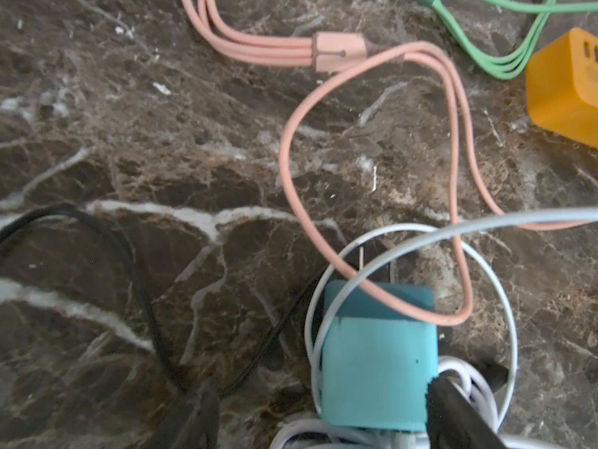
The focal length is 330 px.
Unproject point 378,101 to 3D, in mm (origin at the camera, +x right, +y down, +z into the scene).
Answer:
(43, -62, 170)

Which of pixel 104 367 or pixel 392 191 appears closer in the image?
pixel 104 367

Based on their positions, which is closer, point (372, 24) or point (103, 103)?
point (103, 103)

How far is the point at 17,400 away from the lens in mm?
112

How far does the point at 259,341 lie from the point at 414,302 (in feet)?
0.207

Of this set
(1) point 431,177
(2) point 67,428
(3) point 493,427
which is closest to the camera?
(2) point 67,428

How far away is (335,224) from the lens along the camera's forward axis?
0.151 meters

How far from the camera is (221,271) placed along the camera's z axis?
0.441 ft

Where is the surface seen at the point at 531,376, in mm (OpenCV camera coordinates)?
(125, 76, 168)

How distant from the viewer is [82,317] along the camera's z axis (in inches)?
4.71

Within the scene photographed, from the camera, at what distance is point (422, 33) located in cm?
18.7

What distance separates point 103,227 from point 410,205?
0.135 m

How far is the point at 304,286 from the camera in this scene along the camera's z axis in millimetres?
143

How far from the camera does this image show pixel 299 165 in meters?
0.151

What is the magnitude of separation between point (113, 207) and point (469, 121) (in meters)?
0.186

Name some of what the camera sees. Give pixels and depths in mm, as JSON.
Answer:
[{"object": "bench", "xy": [62, 122], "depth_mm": 128}, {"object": "teal wall charger", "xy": [380, 374], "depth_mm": 110}]

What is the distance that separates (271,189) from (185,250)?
42 millimetres

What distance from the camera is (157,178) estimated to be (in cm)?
13.4
